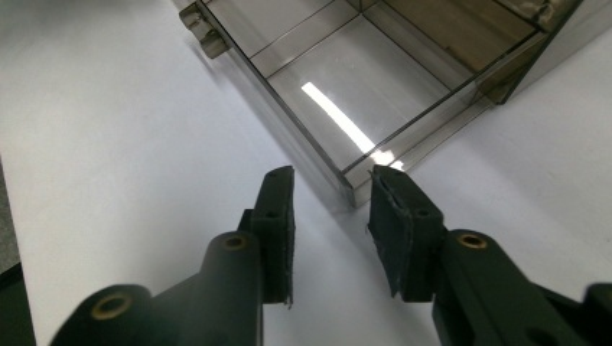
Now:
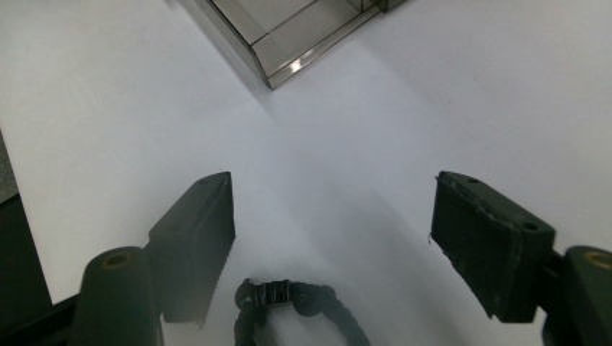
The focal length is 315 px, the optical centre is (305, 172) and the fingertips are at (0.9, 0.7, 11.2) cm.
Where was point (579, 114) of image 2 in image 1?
out of view
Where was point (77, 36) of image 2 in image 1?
[109, 119]
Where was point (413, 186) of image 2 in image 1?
out of view
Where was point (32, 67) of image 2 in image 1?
[57, 156]
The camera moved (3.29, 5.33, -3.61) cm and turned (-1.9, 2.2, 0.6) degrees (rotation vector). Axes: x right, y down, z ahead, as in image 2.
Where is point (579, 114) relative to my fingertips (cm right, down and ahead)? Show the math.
Match in image 1: out of view, so can't triangulate
Depth by eye ≈ 14.1 cm
Right of the camera = (x - centre x) * depth / focal length = (579 - 305) * 14.1 / 315 = 12.3 cm
Down from the camera = (y - centre y) * depth / focal length = (114 - 172) * 14.1 / 315 = -2.6 cm
Offset = (right, down, depth) - fingertips = (12.3, -2.6, 14.1) - (0.9, 0.7, 11.2) = (11.4, -3.3, 2.9) cm
If I closed now, would that point be between the fingertips? no
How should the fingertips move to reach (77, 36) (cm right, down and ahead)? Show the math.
Match in image 1: (109, 119)
Lens distortion: small
With the camera's turn undone = (109, 119) rotated by (1.9, -2.2, -0.6) degrees = (90, 109)
Disparity in y = 109 - 36 = 73 px
Pixels from centre = 109 - 172 = -63 px
Depth = (focal length * move down - pixels from centre * move ahead) / disparity = (315 * 5.33 - (-63) * (-3.61)) / 73 = (1678.95 - 227.43) / 73 = 1451.52 / 73 = 19.9 cm
Right of the camera ≈ -14.6 cm
Down from the camera ≈ -8.7 cm
Offset = (right, down, depth) - fingertips = (-14.6, -8.7, 19.9) - (0.9, 0.7, 11.2) = (-15.5, -9.4, 8.7) cm
If I closed now, would that point be between the fingertips? no
